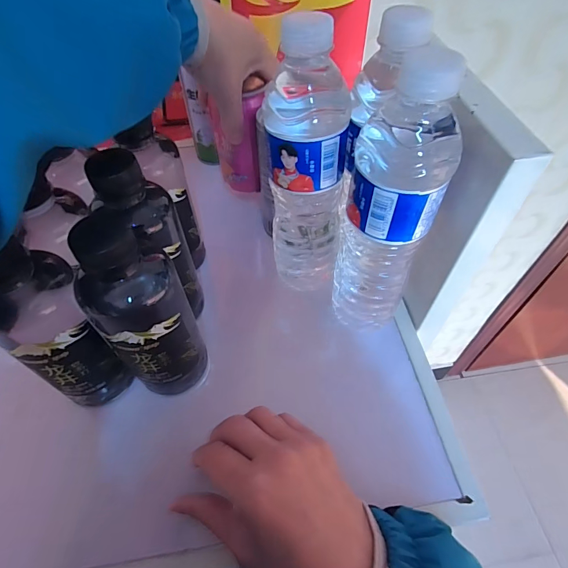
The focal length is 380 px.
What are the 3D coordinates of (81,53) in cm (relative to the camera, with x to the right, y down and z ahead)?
(-9.2, -10.5, 17.3)

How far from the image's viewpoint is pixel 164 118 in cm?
54.2

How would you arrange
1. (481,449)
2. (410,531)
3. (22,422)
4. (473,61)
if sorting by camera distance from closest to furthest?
(410,531) < (22,422) < (473,61) < (481,449)

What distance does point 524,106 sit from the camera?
620 mm

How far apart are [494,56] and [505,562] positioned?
4.946ft

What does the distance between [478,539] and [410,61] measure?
162.6cm

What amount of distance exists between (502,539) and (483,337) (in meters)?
0.681

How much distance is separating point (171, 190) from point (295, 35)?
15.0 centimetres

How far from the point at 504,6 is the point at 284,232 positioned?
0.456m

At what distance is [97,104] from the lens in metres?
0.190

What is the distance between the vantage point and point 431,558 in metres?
0.217

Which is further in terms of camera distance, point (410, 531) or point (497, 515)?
point (497, 515)

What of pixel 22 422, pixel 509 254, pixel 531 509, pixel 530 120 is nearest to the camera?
pixel 22 422

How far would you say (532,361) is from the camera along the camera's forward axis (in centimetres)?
164.7

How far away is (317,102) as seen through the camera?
24.9 centimetres

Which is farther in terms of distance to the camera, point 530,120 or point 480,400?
point 480,400

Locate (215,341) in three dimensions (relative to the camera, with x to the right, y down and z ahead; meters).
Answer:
(-0.105, 0.088, 0.576)

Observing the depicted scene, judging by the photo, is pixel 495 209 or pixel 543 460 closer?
pixel 495 209

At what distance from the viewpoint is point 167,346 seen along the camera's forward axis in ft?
0.839

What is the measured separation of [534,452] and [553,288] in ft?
1.924

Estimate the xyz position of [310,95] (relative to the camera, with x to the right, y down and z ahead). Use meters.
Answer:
(0.017, -0.123, 0.247)

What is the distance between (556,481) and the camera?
4.203 ft

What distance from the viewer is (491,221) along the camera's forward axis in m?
0.237
